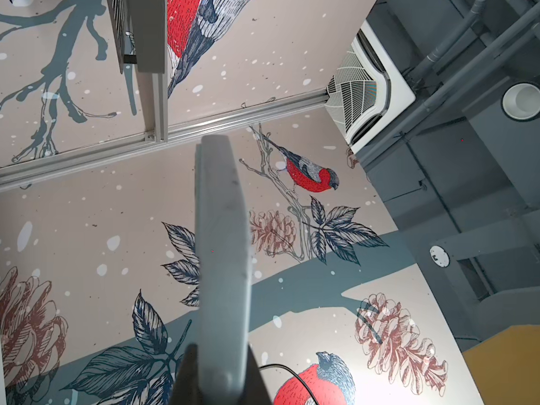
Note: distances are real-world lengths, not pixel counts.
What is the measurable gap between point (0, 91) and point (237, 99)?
0.547 m

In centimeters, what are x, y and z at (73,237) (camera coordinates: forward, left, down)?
(68.0, 46.4, 7.8)

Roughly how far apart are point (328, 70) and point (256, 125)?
25.7 cm

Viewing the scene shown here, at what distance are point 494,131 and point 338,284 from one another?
179.2 cm

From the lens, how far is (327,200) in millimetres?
889

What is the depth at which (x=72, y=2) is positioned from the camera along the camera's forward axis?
0.417 metres

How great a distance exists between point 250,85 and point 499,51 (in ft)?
5.282

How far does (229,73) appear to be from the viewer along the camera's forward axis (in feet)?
2.432

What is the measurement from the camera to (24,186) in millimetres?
683

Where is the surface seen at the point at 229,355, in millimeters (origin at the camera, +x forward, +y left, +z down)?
(72, 10, 32)

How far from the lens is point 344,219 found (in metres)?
0.881

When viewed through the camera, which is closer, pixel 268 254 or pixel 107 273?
pixel 107 273

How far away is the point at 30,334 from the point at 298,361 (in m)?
0.579

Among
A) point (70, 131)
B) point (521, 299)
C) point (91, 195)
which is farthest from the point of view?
point (521, 299)

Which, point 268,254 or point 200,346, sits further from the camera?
point 268,254

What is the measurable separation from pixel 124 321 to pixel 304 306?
1.349ft

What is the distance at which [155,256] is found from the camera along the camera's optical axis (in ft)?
2.357

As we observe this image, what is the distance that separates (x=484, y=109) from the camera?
2.097m

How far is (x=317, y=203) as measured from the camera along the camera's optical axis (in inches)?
34.60

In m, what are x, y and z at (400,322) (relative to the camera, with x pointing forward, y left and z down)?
(0.833, -0.297, 0.262)

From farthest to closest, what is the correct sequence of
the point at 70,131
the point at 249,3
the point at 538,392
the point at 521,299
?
the point at 521,299, the point at 538,392, the point at 70,131, the point at 249,3

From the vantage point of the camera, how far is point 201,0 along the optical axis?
0.527 metres

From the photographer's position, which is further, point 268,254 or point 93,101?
point 268,254
